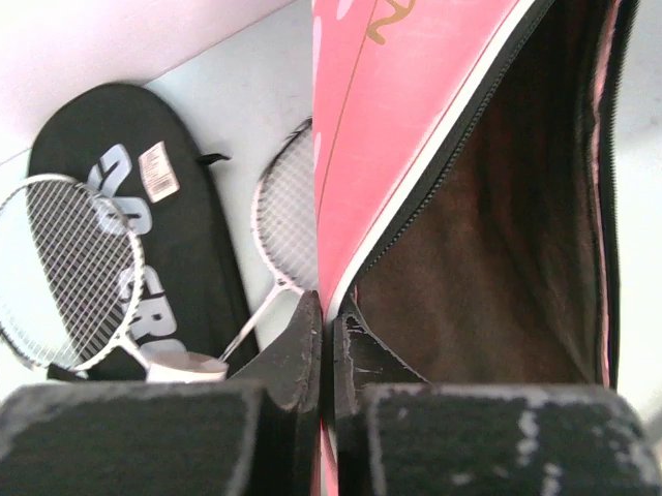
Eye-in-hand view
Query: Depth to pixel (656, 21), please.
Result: About 40.2 centimeters.
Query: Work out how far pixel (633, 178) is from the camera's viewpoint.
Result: 38.1 centimeters, roughly.
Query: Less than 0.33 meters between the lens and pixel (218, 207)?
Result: no
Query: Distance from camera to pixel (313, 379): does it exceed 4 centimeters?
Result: yes
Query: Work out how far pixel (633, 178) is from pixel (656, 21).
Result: Around 15.3 centimeters.
